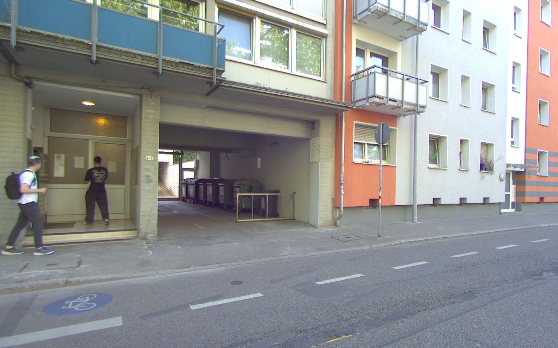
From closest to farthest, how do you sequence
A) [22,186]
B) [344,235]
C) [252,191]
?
[22,186] < [344,235] < [252,191]

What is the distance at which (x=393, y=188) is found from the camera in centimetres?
1152

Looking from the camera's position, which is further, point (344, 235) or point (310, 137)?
point (310, 137)

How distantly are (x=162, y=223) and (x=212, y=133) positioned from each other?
539cm

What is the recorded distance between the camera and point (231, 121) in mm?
9182

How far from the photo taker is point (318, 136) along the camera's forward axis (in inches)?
397

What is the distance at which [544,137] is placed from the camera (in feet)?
58.5

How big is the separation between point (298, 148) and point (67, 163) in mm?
7098

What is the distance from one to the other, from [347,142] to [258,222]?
389 centimetres

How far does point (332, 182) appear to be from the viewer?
407 inches

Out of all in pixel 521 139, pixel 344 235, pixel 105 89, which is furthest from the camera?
pixel 521 139

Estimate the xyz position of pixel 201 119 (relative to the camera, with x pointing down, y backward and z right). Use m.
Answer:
(-1.46, -8.76, -2.17)

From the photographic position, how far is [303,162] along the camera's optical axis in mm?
11088

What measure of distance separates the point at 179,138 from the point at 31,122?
6096 millimetres

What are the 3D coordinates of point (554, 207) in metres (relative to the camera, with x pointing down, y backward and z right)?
(2.01, -18.91, 17.01)

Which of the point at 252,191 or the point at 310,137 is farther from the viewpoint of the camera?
the point at 252,191

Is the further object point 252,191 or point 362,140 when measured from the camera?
point 252,191

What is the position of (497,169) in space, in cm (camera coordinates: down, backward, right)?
(-21, -1528, 1084)

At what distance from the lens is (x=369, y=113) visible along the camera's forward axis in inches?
431

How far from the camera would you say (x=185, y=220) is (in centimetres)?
1031

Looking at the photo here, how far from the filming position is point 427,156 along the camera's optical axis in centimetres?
1363

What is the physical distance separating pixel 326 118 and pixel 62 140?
25.5ft

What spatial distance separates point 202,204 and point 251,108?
29.1 ft
